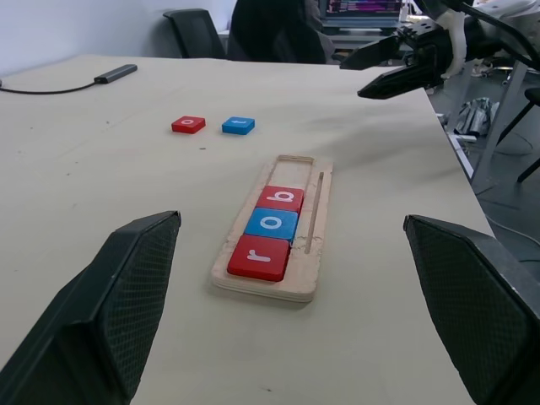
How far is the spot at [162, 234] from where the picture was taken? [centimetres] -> about 8.8 centimetres
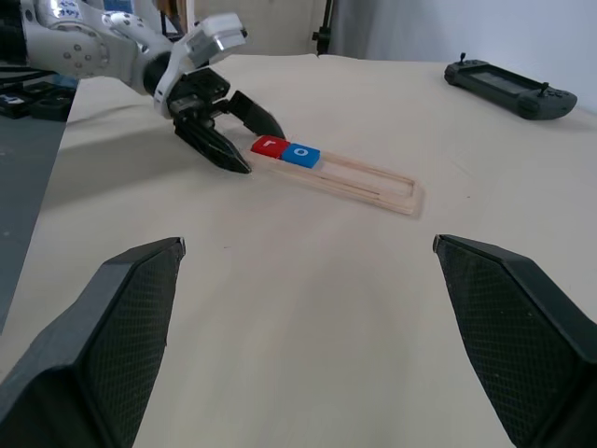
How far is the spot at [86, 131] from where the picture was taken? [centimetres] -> about 38.1 centimetres
